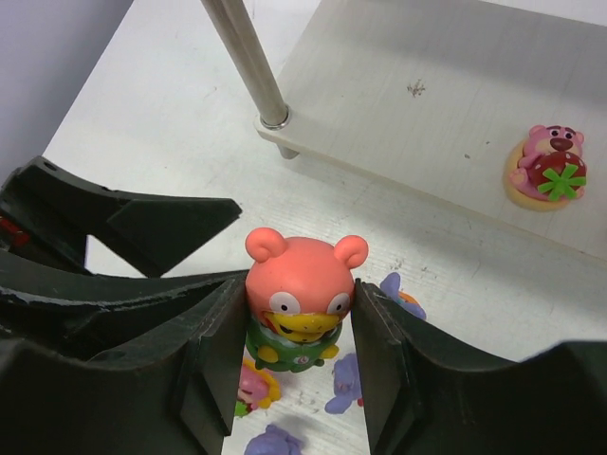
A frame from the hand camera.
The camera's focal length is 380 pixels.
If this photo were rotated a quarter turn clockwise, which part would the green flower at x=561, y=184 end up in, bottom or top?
bottom
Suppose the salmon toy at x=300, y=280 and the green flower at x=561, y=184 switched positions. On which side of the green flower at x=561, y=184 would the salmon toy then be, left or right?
right
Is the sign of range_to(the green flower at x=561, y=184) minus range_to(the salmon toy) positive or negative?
positive
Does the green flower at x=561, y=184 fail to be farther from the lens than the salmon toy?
no
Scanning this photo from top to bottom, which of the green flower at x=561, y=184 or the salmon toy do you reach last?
the salmon toy
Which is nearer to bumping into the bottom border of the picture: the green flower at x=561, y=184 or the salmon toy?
the salmon toy
